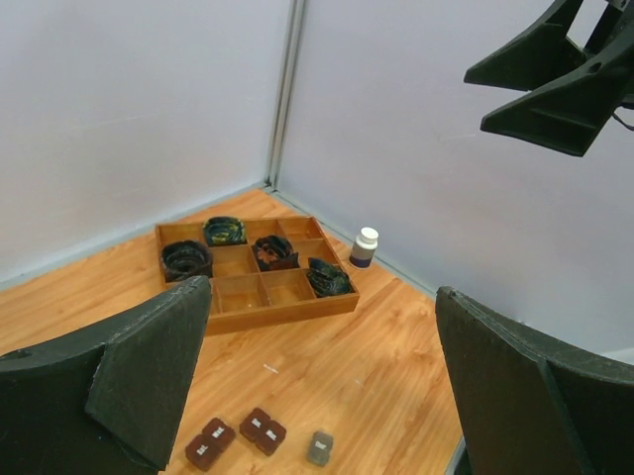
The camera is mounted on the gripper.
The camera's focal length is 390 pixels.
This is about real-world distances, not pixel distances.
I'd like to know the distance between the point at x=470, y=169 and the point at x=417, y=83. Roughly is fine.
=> About 205 mm.
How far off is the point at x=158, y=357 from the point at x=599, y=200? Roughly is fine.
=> About 784 mm.
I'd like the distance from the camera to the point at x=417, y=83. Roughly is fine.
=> About 781 mm.
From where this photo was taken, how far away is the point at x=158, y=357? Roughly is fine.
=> About 104 mm.
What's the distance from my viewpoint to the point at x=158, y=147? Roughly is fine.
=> About 776 mm.
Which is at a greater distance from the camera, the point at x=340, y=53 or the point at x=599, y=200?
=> The point at x=340, y=53.
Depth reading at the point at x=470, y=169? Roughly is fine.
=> About 785 mm.
